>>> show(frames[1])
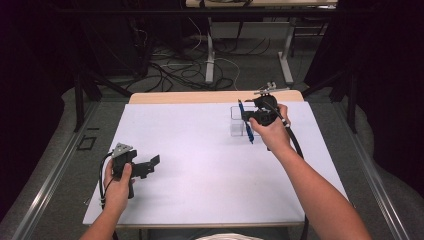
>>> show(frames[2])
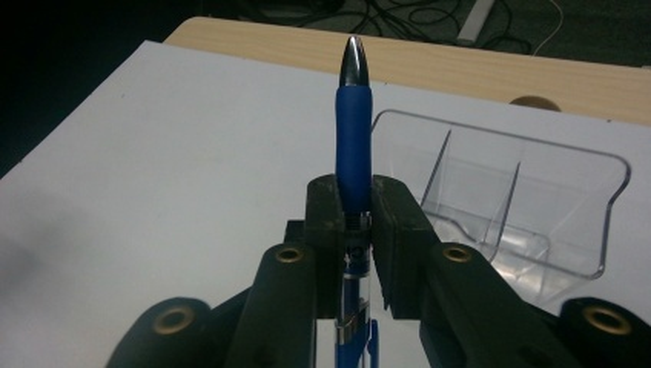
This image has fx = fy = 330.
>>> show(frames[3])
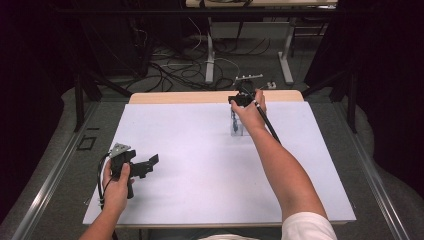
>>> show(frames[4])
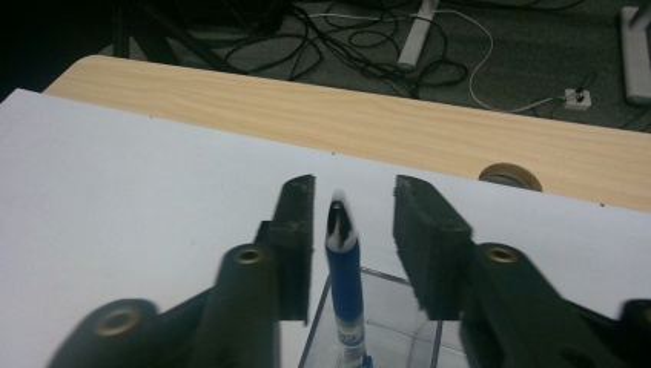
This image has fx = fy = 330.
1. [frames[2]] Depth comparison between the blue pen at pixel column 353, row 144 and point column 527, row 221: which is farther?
Point column 527, row 221
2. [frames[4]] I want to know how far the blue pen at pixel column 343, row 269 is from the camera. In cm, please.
9.0 cm
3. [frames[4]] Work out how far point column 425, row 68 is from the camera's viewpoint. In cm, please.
127.8 cm
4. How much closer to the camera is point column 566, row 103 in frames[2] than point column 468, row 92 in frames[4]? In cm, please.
86.3 cm
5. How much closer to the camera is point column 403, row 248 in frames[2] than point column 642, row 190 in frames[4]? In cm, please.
18.7 cm
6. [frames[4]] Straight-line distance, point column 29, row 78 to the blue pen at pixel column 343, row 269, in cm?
137.7 cm
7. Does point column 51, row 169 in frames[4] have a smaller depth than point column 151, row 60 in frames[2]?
Yes
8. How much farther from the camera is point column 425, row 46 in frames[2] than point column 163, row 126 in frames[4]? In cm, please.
7.8 cm
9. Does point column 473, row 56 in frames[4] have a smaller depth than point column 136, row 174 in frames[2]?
No
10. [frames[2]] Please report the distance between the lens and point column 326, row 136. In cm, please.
34.4 cm
